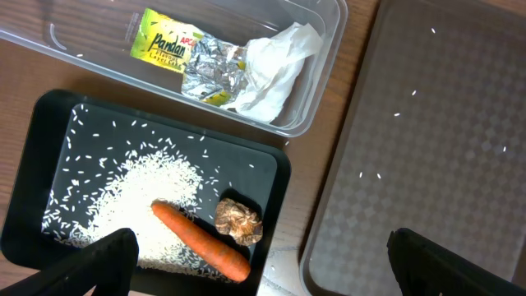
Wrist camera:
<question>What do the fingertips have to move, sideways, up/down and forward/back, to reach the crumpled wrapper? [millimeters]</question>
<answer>I'd say 79 mm left, 29 mm up and 234 mm forward.</answer>
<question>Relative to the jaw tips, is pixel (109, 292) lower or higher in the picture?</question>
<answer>Pixel (109, 292) is lower in the picture.</answer>
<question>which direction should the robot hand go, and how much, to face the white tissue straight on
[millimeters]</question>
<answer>That's 12 mm right and 25 mm up.</answer>
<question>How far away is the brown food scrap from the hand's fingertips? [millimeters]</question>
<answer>Around 217 mm to the brown food scrap.</answer>
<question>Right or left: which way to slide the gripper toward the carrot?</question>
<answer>The carrot? left.</answer>
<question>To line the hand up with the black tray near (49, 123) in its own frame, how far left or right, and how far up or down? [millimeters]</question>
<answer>The sideways and vertical offset from the gripper's axis to the black tray near (49, 123) is 235 mm left and 30 mm down.</answer>
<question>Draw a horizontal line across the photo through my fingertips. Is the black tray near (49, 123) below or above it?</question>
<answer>The black tray near (49, 123) appears above the fingertips in the photo.</answer>
